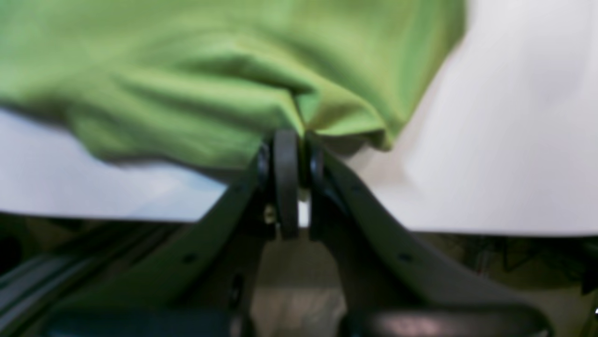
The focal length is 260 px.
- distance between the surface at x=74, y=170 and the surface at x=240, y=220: 0.148m.
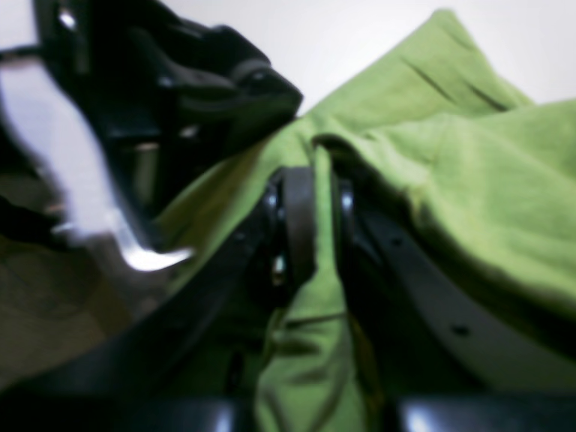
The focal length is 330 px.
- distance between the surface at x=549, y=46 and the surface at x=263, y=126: 0.160m.
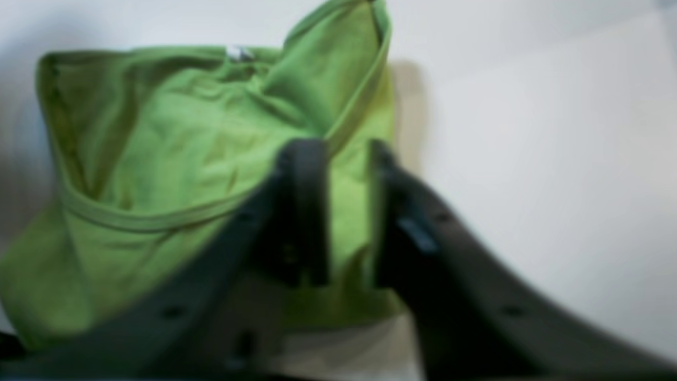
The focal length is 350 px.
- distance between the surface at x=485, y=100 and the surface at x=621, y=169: 0.093m.
